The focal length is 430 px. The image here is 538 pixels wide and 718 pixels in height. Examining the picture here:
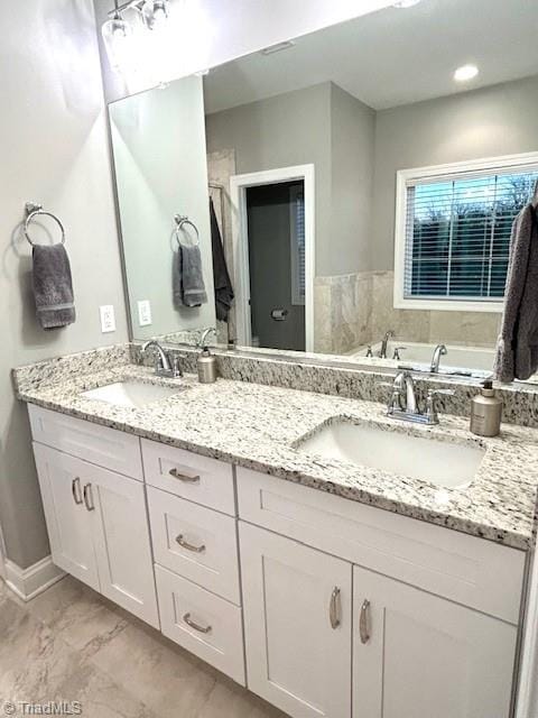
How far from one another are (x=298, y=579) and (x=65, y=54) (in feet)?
6.82

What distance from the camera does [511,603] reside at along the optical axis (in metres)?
0.80

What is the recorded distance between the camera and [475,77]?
3.99ft

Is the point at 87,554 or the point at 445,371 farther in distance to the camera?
the point at 87,554

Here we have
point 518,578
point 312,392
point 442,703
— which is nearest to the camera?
point 518,578

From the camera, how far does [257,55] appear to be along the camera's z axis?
1478 millimetres

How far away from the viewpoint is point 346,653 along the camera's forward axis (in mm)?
1054

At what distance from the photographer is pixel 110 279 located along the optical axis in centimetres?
201

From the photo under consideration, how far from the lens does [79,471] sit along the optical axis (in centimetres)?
162

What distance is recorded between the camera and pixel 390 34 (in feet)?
4.23

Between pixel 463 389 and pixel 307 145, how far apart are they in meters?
0.98

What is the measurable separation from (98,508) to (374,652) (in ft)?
3.47

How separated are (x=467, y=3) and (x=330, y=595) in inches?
62.1

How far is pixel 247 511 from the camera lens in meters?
1.14

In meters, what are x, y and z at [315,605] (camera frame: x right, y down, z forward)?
(0.12, 0.61, 1.08)

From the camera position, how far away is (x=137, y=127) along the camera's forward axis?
191cm

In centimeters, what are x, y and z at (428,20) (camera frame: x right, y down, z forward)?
(45, -95, 122)

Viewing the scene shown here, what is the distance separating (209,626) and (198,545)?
277mm

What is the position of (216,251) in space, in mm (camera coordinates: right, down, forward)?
(-218, -448, 1814)

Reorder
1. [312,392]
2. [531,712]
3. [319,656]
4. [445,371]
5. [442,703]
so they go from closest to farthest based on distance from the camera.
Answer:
[531,712] < [442,703] < [319,656] < [445,371] < [312,392]

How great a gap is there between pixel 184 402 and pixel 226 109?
1.11 metres

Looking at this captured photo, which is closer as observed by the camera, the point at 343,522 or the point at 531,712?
the point at 531,712
